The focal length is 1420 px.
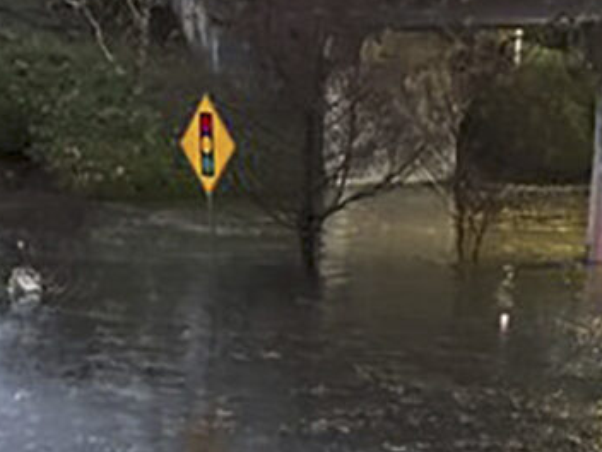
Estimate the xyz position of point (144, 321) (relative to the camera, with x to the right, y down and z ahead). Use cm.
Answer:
(-236, 145, 2169)

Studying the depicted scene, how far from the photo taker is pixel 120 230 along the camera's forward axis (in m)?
31.9

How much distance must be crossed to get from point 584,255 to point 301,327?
35.2 feet

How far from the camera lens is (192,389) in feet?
56.6

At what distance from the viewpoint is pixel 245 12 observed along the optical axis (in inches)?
1117

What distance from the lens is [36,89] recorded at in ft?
127

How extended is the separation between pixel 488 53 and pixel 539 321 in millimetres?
13138

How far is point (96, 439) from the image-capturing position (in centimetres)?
1485

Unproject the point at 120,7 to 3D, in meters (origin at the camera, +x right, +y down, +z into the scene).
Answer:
(-5.63, -6.83, 45.97)

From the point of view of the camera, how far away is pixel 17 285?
23371mm

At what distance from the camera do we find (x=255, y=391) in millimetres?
17230

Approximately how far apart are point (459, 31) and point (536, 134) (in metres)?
12.8

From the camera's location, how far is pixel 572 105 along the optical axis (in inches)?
1761

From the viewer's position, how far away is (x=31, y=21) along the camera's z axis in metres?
51.4

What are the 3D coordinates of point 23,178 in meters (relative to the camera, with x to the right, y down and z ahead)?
(-7.31, -1.20, 38.41)

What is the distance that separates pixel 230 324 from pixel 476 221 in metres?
10.0

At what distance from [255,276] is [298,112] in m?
3.23
